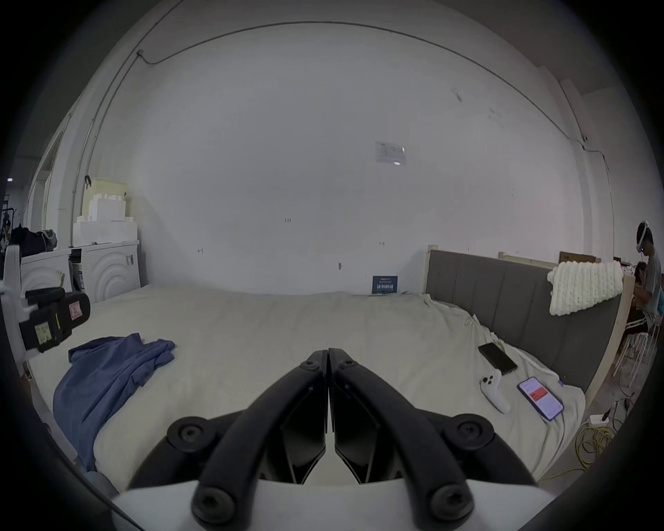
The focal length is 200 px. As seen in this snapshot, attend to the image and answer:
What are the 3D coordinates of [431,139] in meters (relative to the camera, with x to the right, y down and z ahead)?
(0.752, -0.961, 1.165)

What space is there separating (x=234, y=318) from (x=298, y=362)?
1.321 ft

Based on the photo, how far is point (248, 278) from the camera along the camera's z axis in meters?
1.228

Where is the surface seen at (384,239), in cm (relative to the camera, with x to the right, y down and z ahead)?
(34.3, -17.2, 125.2)

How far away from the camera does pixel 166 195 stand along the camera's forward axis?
3.608 feet

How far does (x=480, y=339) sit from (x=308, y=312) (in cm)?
73.0

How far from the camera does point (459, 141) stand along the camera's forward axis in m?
1.173

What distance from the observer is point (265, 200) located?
1171 millimetres

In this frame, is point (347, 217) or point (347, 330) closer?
point (347, 330)

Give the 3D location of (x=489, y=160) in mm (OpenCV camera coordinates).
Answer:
(1384, -932, 1204)

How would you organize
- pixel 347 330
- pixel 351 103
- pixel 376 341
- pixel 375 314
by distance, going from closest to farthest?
pixel 376 341 → pixel 347 330 → pixel 375 314 → pixel 351 103

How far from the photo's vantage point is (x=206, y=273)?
1.204m

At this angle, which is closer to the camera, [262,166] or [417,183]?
[262,166]

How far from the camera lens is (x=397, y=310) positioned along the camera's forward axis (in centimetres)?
91.0

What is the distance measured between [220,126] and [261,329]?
4.735ft

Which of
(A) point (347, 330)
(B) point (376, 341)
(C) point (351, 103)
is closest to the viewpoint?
(B) point (376, 341)

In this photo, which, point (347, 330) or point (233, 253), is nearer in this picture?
point (347, 330)

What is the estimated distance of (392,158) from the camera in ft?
3.864

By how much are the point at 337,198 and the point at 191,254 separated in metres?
1.099

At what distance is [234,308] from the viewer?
87.5cm

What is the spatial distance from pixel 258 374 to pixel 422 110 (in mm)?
1888

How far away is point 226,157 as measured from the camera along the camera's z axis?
1105 mm

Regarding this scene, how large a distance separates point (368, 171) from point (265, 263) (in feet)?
2.971
